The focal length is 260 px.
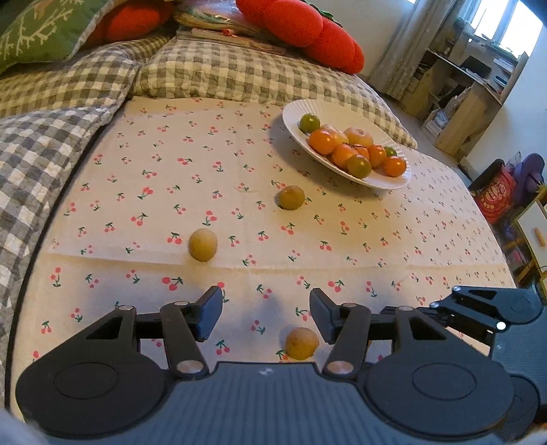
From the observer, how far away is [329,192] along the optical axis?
319 mm

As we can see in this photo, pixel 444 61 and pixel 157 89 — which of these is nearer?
pixel 157 89

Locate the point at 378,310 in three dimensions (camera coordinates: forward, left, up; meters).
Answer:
(0.235, -0.116, -0.078)

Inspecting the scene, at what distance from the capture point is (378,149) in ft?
1.090

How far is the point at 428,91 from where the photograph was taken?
177.6cm

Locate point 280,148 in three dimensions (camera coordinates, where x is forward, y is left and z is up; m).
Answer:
(0.350, -0.022, 0.124)

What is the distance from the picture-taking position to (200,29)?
42.9 cm

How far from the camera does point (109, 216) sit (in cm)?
22.1

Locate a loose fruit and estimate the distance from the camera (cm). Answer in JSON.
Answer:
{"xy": [302, 343], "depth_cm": 18.0}

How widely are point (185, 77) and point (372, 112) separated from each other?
37.0cm

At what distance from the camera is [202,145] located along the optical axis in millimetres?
313

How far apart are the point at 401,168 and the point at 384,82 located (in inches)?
87.70

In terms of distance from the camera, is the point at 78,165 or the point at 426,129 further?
the point at 426,129

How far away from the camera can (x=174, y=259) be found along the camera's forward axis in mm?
215

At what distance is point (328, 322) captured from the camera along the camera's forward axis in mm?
105

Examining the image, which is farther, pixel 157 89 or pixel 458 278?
pixel 157 89

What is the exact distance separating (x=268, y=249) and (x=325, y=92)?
35.0cm

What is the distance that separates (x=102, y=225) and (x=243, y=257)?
0.144m
